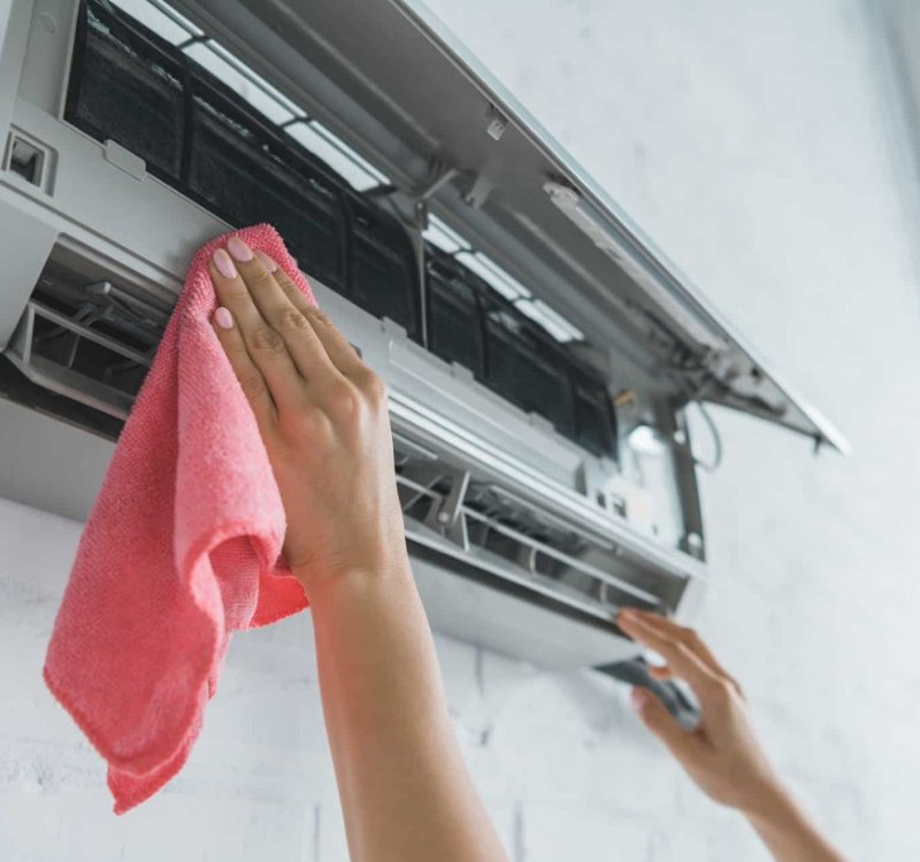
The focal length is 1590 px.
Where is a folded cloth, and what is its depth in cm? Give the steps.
Position in the image: (174, 552)
Edges: (119, 809), (243, 230)
Size in pixels = √((243 − 119)² + (809 − 230)²) = 592 px
Actual size ≈ 31.0 cm
Depth = focal length × actual size ÷ size in pixels = 1590 × 31.0 ÷ 592 = 83.3 cm
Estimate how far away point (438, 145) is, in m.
1.202
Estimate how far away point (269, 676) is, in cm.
118.0
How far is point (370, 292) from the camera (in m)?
1.120
